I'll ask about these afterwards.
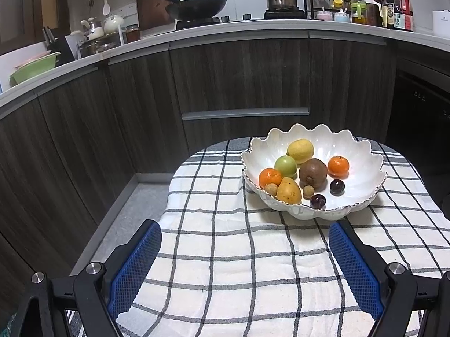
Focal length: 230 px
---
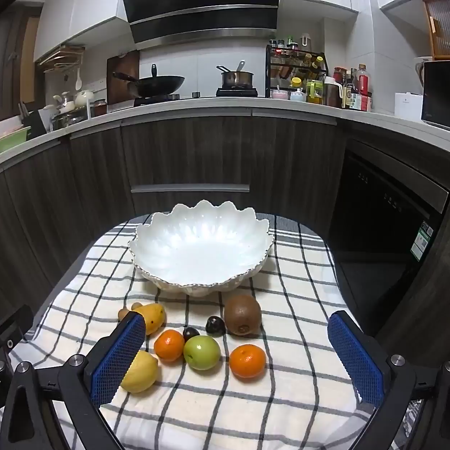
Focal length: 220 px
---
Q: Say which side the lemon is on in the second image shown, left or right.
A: left
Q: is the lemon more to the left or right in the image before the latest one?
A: right
